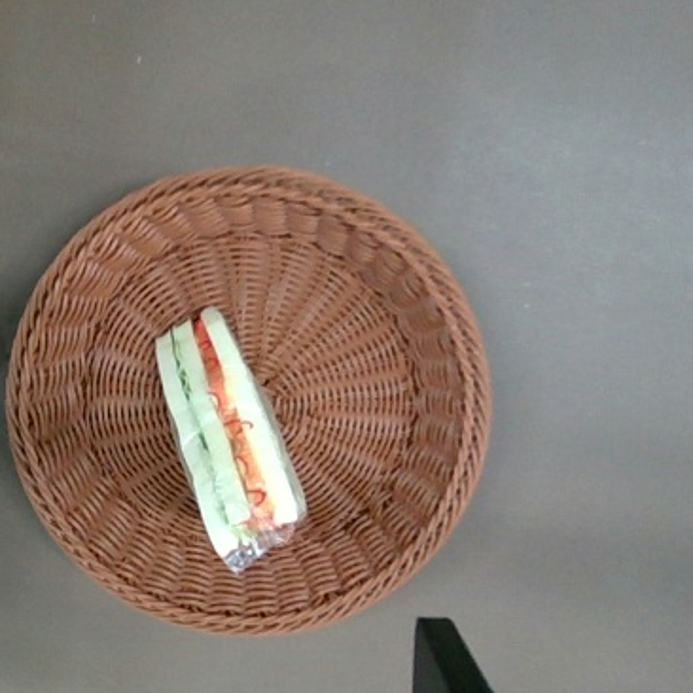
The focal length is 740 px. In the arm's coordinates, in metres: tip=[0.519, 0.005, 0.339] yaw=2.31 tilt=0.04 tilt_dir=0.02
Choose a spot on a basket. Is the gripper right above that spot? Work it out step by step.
Basket: pixel (387, 305)
Spot straight below the gripper: (246, 395)
Offset right in the picture ≈ 0.089 m
Offset up in the picture ≈ 0.045 m
Picture right, in the arm's axes = (cos(yaw), sin(yaw)) = (cos(2.31), sin(2.31)) = (-0.674, 0.739)
Picture up, in the arm's axes = (-sin(yaw), cos(yaw)) = (-0.739, -0.674)
Move = offset right * picture right + offset up * picture up = 0.089 * (-0.674, 0.739) + 0.045 * (-0.739, -0.674) = (-0.093, 0.035) m
Target = tip + move = (0.519, 0.005) + (-0.093, 0.035) = (0.426, 0.040) m
Length of the move = sqrt((-0.093)^2 + 0.035^2) = 0.099 m
Lined up (within 0.02 m)? 0.099 >= 0.02, so no
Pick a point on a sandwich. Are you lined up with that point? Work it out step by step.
Sandwich: pixel (224, 438)
Spot straight below the gripper: (246, 395)
Offset right in the picture ≈ -0.012 m
Offset up in the picture ≈ -0.021 m
Picture right, in the arm's axes = (cos(yaw), sin(yaw)) = (cos(2.31), sin(2.31)) = (-0.674, 0.739)
Picture up, in the arm's axes = (-sin(yaw), cos(yaw)) = (-0.739, -0.674)
Move = offset right * picture right + offset up * picture up = -0.012 * (-0.674, 0.739) + (-0.021) * (-0.739, -0.674) = (0.024, 0.005) m
Target = tip + move = (0.519, 0.005) + (0.024, 0.005) = (0.543, 0.010) m
Length of the move = sqrt(0.024^2 + 0.005^2) = 0.025 m
Lined up (within 0.02 m)? 0.025 >= 0.02, so no
